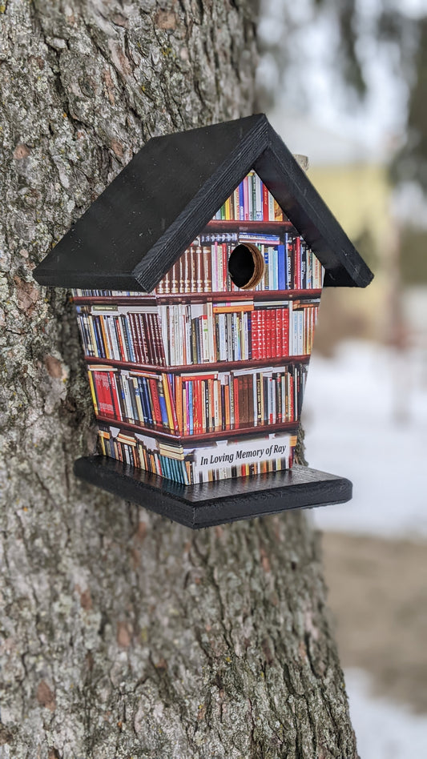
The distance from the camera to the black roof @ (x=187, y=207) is 61.3 cm.
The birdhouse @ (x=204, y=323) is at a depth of 64.1 cm.
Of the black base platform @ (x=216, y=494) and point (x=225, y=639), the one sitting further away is point (x=225, y=639).
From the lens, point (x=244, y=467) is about 67.5 cm away.
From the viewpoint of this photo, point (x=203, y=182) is 61.8 cm away.
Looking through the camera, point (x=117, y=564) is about 79.8 cm away.
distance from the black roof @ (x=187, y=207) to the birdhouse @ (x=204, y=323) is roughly 6.9 cm
